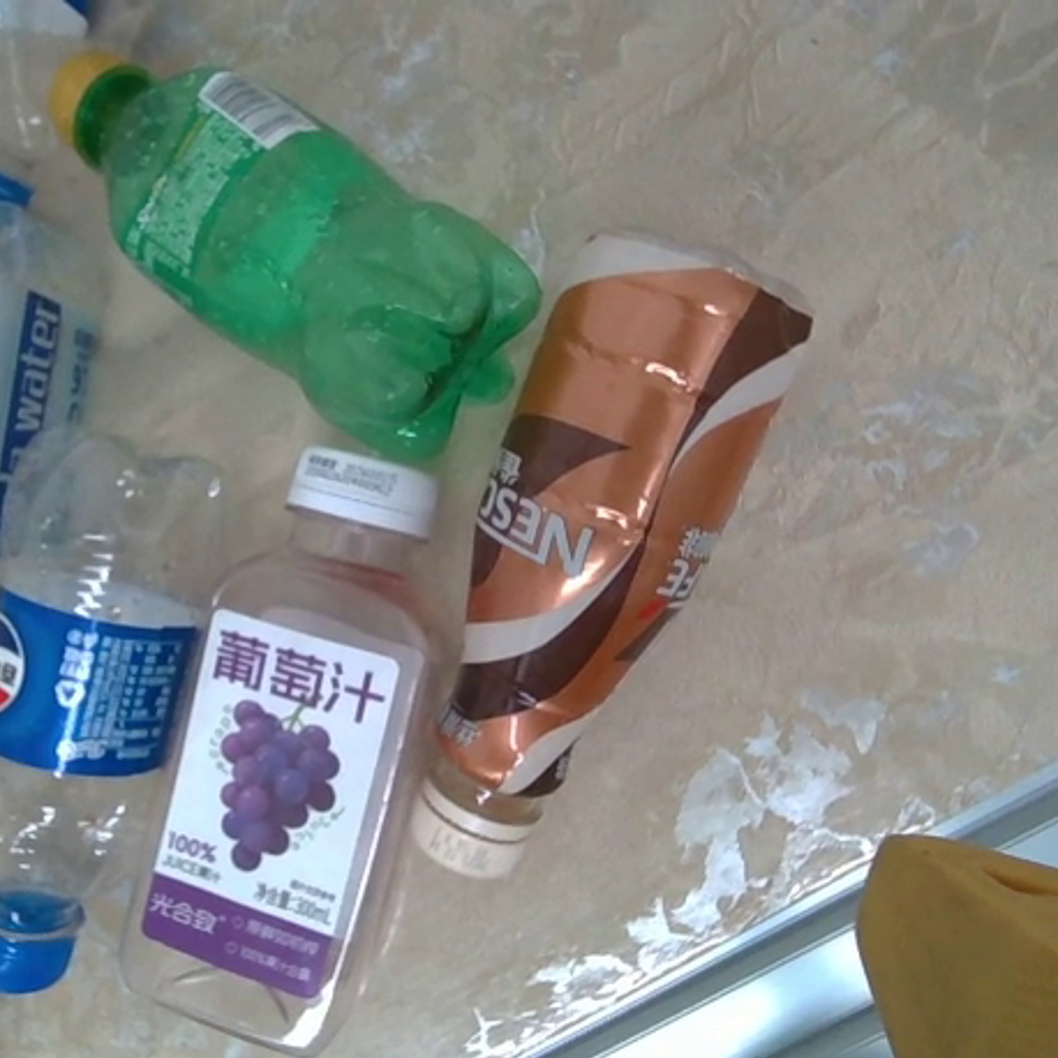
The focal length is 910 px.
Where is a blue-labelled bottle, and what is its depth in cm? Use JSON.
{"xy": [72, 671], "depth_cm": 23.2}
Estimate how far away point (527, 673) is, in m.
0.22
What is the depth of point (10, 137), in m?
0.27
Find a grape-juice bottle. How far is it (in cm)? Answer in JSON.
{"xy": [287, 786], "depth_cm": 23.8}
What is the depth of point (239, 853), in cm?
24.0
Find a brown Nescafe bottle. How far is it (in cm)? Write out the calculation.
Location: (615, 555)
Edges: (444, 864), (714, 248)
Size in pixels = √((714 − 444)² + (864 − 248)²) = 673 px
Physical size ≈ 16.3 cm
Depth = focal length × physical size / size in pixels = 910 × 16.3 / 673 = 22.0 cm
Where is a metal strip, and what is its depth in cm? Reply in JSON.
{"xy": [777, 989], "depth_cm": 25.8}
